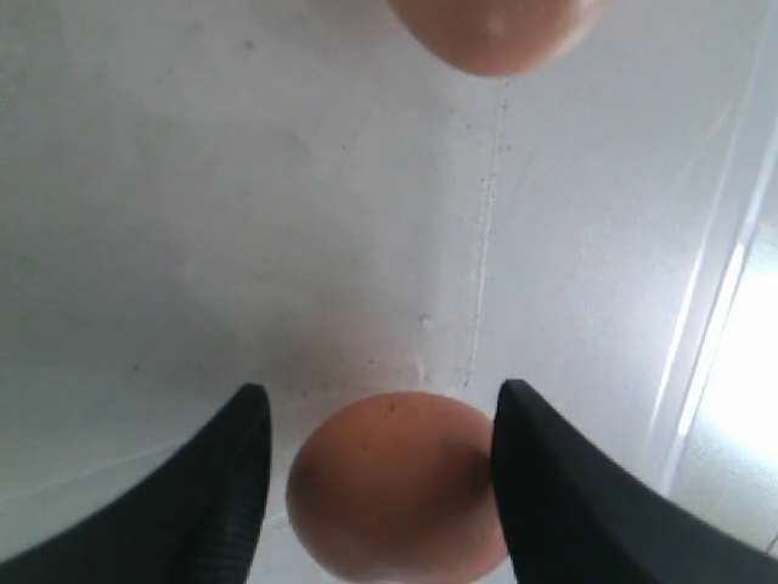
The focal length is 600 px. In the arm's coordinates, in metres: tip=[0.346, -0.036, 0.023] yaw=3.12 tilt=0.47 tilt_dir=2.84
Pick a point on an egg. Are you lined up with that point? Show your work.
Egg: at (395, 499)
Spot straight below the gripper: (384, 426)
Offset right in the picture ~ -0.005 m
Offset up in the picture ~ -0.003 m
Picture right, in the arm's axes = (cos(yaw), sin(yaw)) = (cos(3.12), sin(3.12)) = (-1.000, 0.022)
Picture up, in the arm's axes = (-sin(yaw), cos(yaw)) = (-0.022, -1.000)
Move = offset right * picture right + offset up * picture up = -0.005 * (-1.000, 0.022) + (-0.003) * (-0.022, -1.000) = (0.005, 0.003) m
Target = tip + move = (0.346, -0.036) + (0.005, 0.003) = (0.351, -0.033) m
Distance to move = sqrt(0.005**2 + 0.003**2) = 0.006 m
Lined up (within 0.02 m)? 0.006 < 0.02, so yes
